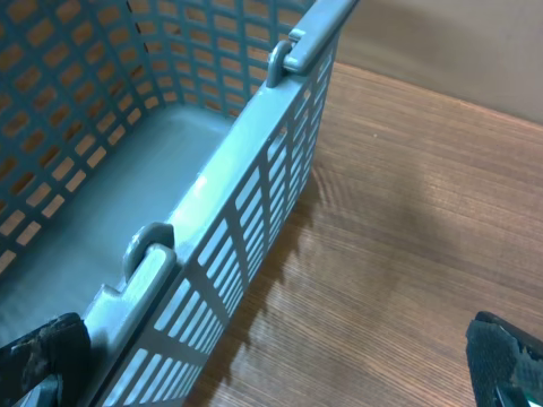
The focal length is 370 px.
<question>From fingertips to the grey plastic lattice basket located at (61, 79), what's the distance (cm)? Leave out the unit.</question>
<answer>36.9</answer>
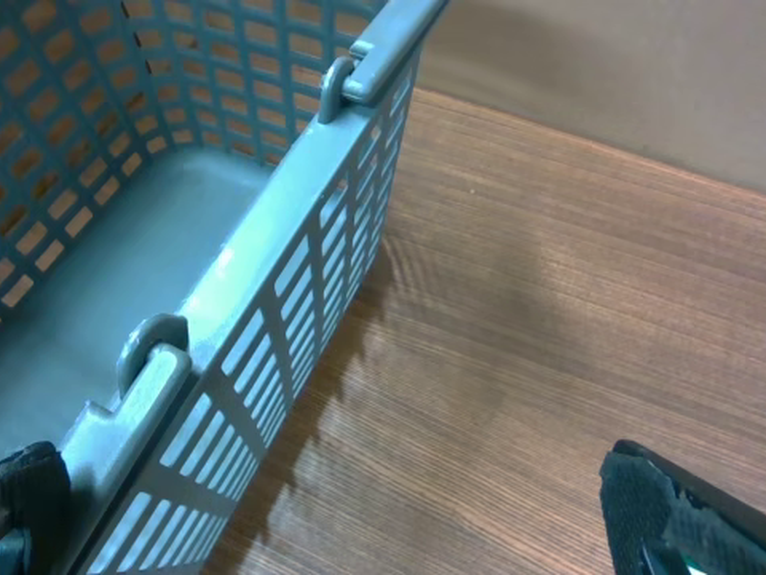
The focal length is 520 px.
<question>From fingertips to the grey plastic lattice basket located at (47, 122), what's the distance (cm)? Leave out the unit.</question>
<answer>37.8</answer>
